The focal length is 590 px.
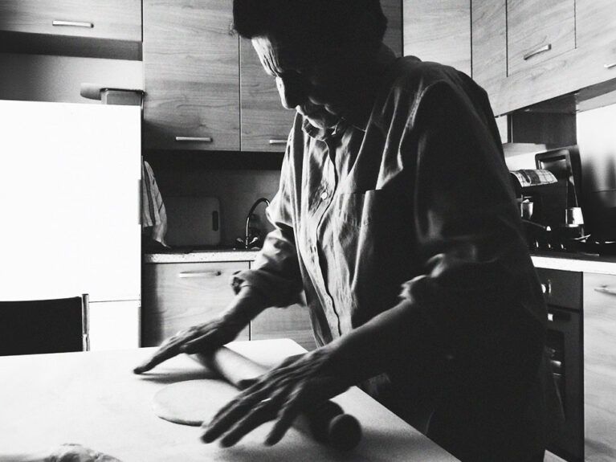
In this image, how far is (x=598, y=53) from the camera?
81.3 inches

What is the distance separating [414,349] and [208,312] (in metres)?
2.16

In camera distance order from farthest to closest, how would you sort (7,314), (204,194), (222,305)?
(204,194) → (222,305) → (7,314)

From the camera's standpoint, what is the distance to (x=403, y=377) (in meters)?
0.79

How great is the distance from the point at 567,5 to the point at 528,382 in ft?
6.37

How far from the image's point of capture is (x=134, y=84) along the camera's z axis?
10.4 ft

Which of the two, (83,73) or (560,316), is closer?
(560,316)

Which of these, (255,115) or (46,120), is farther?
(255,115)

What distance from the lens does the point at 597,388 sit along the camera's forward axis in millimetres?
1827

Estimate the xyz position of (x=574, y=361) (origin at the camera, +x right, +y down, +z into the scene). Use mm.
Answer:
(877, 431, 1937)

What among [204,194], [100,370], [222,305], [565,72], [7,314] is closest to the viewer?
[100,370]

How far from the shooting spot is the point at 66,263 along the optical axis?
2481mm

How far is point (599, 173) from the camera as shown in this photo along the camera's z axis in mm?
2464

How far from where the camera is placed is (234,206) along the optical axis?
3.31 m

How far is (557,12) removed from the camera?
2.28m

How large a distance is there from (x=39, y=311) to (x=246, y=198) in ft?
5.54

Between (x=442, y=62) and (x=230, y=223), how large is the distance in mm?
1408

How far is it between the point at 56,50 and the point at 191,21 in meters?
0.71

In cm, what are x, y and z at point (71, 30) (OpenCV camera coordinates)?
(-111, -94, 278)

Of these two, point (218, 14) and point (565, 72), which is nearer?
point (565, 72)

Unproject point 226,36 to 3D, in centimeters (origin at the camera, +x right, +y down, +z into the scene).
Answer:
(-41, -98, 298)

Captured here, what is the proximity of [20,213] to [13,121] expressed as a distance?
0.38 meters

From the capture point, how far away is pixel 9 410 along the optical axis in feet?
2.48
